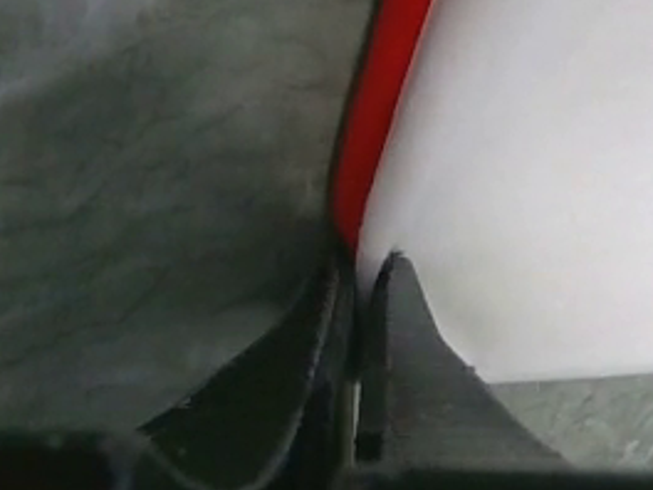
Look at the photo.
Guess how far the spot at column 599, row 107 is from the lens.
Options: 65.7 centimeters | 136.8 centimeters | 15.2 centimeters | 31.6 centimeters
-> 15.2 centimeters
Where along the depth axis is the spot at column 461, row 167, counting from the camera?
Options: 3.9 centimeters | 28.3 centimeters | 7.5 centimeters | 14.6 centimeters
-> 14.6 centimeters
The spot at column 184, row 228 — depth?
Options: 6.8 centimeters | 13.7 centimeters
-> 13.7 centimeters
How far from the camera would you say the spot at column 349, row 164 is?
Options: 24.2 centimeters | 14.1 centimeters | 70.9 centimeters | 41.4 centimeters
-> 14.1 centimeters
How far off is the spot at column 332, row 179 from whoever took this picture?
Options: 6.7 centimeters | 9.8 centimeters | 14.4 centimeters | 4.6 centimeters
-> 14.4 centimeters
